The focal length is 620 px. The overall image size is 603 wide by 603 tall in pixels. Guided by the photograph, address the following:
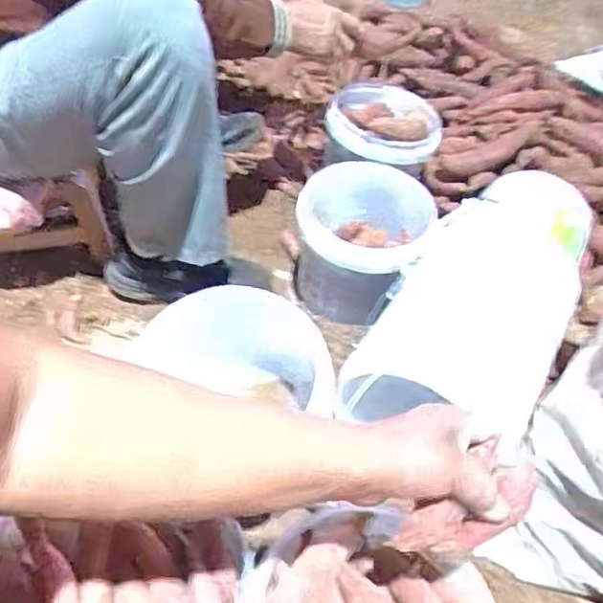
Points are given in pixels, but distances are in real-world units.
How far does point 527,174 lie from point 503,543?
1.752ft

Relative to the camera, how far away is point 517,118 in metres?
1.199

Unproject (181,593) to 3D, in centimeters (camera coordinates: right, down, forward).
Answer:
(-10.0, 24.2, 51.1)

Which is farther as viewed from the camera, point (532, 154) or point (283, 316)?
point (532, 154)

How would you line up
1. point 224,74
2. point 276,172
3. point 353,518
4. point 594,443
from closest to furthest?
point 353,518, point 594,443, point 276,172, point 224,74

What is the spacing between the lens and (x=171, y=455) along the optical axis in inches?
13.78

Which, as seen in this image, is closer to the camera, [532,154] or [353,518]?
[353,518]

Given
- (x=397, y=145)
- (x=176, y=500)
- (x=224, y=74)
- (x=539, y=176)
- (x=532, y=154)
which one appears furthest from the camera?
(x=224, y=74)

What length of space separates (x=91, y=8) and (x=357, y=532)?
64.2cm

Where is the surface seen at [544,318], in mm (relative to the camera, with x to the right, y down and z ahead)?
(327, 23, 832)

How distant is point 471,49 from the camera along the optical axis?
1347mm

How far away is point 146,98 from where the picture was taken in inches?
26.81

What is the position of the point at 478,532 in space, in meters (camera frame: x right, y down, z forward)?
(0.126, 0.165, 0.440)

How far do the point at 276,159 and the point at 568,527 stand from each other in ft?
2.996

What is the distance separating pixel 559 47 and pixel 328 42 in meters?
1.337

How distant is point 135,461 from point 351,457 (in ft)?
0.440

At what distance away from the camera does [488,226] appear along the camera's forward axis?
0.858 meters

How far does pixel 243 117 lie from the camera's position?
1383mm

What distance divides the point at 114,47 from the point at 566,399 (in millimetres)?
644

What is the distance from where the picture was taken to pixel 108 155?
759 millimetres

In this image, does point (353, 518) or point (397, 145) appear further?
point (397, 145)

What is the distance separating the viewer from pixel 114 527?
54.7cm

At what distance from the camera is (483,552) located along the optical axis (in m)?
0.718
